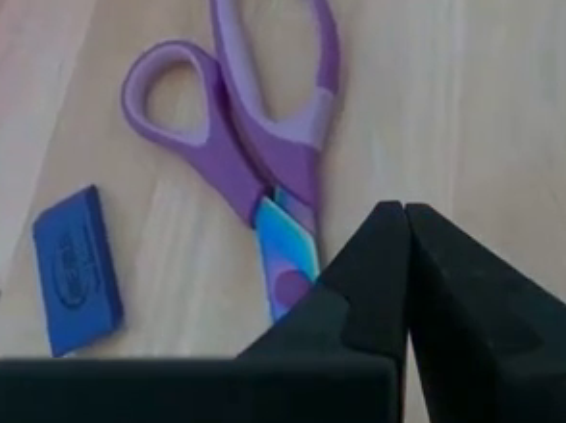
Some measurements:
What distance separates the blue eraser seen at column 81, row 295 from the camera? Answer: 181 mm
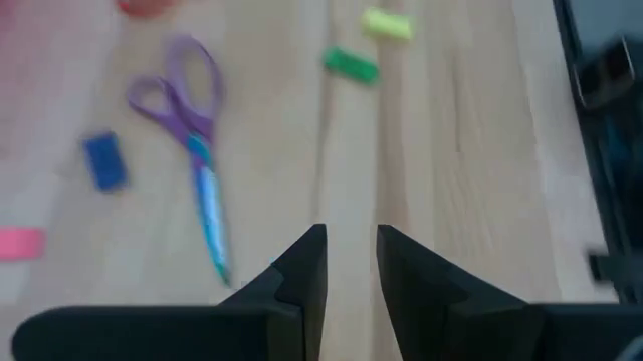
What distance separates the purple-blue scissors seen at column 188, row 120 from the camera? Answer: 253 mm
